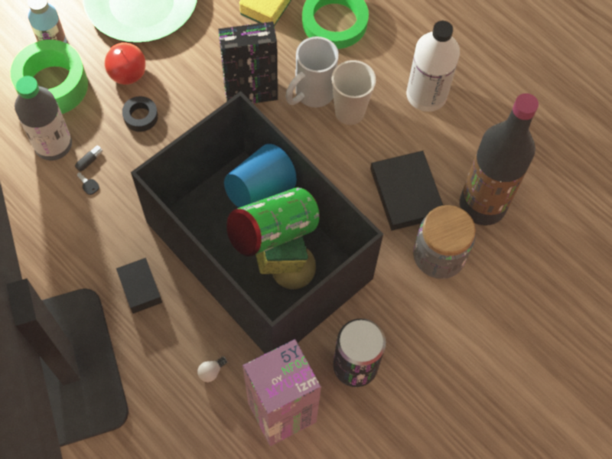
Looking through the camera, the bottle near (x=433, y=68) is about 148 centimetres away.
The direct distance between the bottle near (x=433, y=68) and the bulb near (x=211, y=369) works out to 56 centimetres.
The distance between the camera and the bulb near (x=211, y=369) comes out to 138 centimetres.
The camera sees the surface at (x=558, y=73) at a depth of 162 centimetres.
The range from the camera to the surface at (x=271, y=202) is 130 centimetres.
